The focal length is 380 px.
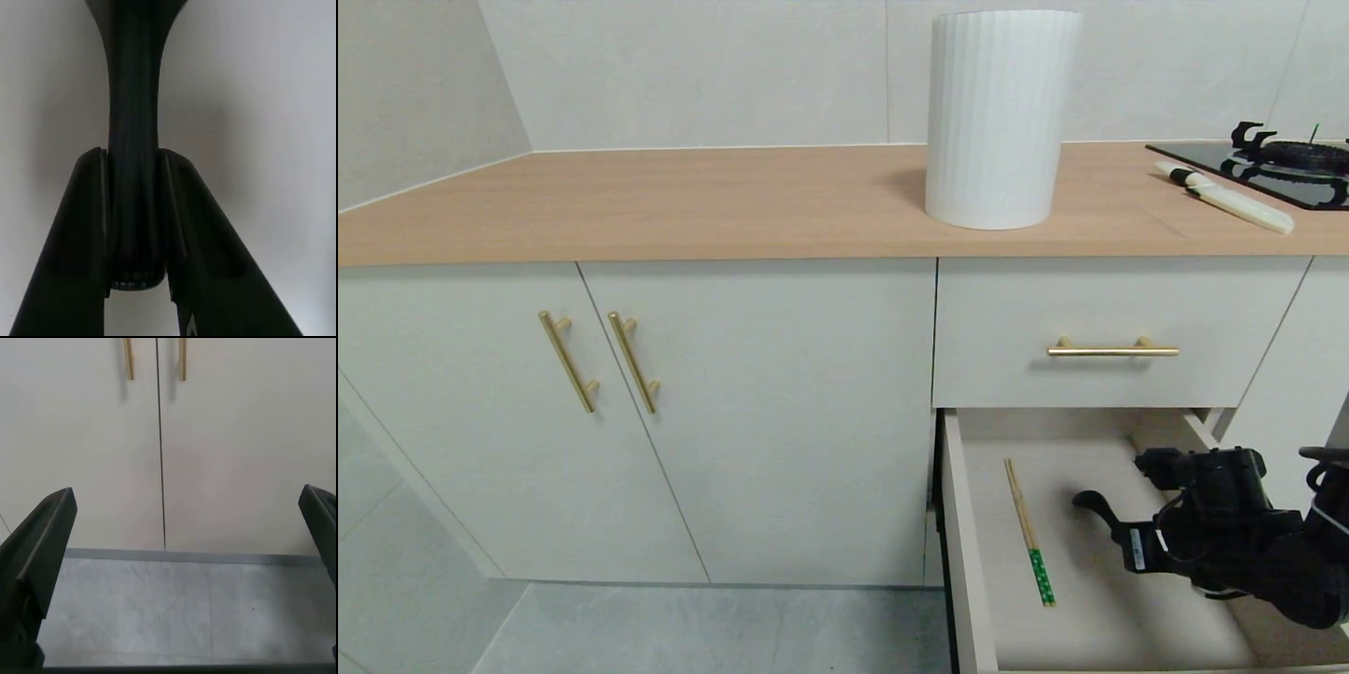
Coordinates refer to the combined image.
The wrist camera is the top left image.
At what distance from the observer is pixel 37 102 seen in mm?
196

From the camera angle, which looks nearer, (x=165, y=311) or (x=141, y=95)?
(x=141, y=95)

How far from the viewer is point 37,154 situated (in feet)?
0.651

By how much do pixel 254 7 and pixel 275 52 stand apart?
0.084 ft

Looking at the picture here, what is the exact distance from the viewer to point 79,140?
198 millimetres

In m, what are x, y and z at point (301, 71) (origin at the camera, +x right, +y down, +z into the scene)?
(0.068, -0.050, 0.209)

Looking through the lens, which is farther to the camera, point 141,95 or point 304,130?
point 304,130

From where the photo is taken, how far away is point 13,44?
19.3 cm

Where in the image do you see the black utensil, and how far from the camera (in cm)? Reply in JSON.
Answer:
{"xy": [134, 44], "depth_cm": 14.6}

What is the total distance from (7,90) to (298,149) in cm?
15.8

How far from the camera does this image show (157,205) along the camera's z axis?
0.433 feet

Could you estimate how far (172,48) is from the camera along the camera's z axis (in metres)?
0.204

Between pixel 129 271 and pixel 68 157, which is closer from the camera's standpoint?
pixel 129 271

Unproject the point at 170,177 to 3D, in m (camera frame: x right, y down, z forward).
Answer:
(0.000, 0.003, 0.127)

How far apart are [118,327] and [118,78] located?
123mm

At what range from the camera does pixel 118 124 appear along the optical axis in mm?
138

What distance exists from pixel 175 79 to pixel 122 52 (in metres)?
0.064

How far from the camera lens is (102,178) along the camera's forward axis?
124 millimetres
